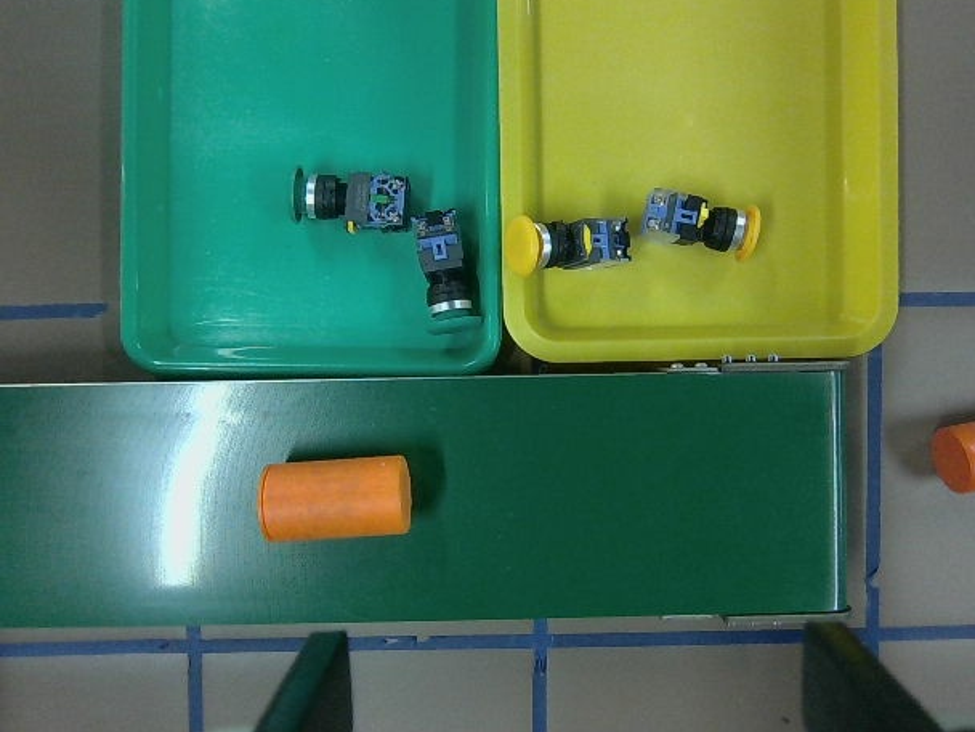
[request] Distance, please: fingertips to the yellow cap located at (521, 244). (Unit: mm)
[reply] 340 mm
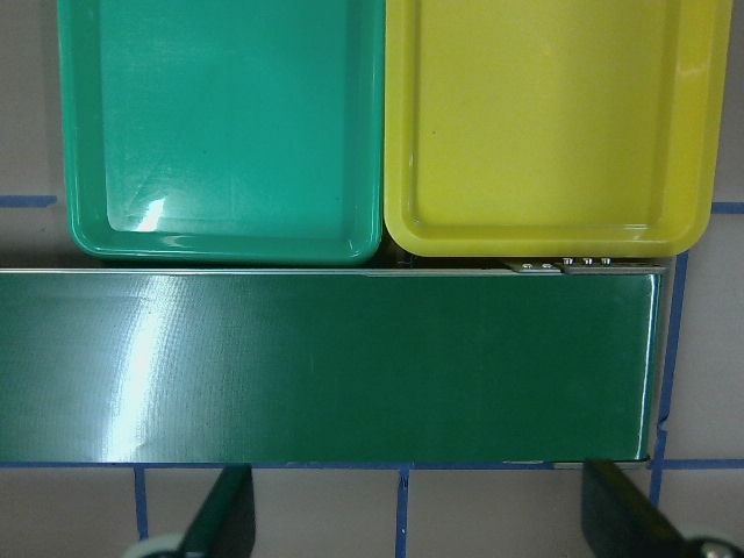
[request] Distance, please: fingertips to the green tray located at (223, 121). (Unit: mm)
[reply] 365 mm
